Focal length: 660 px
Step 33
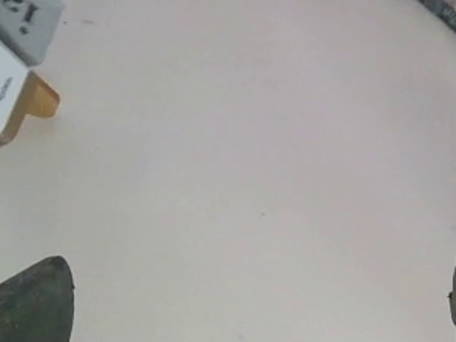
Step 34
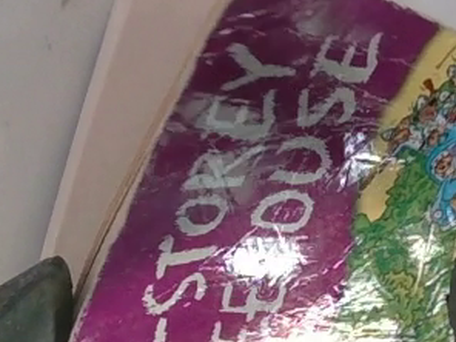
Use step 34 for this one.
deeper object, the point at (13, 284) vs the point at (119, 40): point at (119, 40)
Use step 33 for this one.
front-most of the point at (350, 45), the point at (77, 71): point at (77, 71)
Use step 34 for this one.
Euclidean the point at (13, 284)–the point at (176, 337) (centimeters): 4
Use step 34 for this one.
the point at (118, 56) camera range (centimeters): 17
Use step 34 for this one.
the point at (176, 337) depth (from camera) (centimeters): 15
